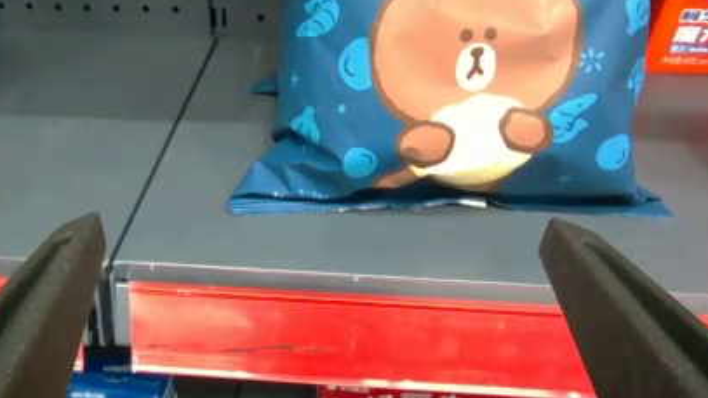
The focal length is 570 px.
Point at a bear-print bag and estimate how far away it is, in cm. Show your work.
Pixel: (460, 70)
Opposite edges: (277, 76), (644, 76)
Size in the image = 644 - 277 = 367 px
Actual size: about 16.7 cm
Depth = focal length * actual size / size in the image = 570 * 16.7 / 367 = 25.9 cm
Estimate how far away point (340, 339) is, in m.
0.248
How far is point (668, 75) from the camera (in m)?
0.419
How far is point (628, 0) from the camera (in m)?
0.239
